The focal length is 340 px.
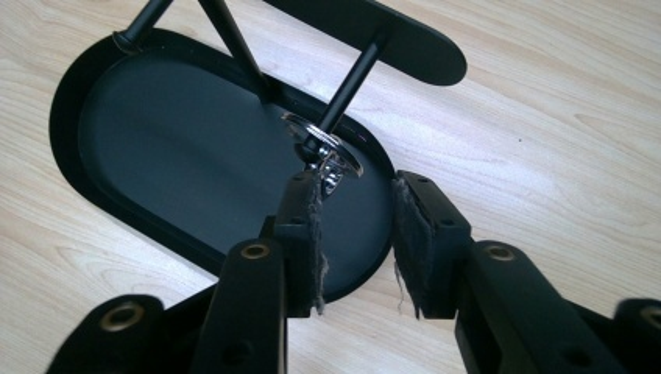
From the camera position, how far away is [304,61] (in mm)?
300

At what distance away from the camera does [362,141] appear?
0.279 m

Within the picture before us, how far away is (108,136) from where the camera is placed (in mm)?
296

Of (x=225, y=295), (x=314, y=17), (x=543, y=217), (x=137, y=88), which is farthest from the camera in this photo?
(x=137, y=88)

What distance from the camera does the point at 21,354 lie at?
11.01 inches

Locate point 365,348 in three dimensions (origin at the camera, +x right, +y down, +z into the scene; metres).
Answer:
(0.028, 0.128, 0.267)

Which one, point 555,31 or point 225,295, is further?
point 555,31

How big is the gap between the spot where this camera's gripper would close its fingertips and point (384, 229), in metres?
0.169

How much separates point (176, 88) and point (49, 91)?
0.121 meters

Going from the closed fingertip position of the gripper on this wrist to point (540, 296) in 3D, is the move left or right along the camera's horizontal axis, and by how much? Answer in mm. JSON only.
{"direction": "right", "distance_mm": 28}

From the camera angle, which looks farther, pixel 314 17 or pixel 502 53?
pixel 502 53

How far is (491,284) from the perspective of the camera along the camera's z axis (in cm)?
6.3

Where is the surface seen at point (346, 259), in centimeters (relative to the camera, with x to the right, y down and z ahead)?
(1.4, 5.9, 27.4)

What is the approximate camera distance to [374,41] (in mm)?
98

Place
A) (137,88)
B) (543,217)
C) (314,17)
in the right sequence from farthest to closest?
(137,88) → (543,217) → (314,17)

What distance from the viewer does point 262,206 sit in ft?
0.927

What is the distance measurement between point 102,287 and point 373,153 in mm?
253

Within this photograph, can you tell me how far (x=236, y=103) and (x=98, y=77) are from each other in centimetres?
12.1

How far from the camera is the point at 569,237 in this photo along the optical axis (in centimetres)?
27.2

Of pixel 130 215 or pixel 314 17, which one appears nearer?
pixel 314 17

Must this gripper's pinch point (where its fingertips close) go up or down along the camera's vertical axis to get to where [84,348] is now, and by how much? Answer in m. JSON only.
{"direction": "down", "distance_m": 0.018}

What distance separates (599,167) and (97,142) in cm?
42.7

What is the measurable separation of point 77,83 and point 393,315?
32.5 centimetres

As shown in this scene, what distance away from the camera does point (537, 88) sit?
0.288m

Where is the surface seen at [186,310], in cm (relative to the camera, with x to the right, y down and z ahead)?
(-2.8, 2.5, 6.7)

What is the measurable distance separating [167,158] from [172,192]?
0.031 m

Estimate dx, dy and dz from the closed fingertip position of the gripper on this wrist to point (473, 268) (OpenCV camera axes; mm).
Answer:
(21, 11, -42)
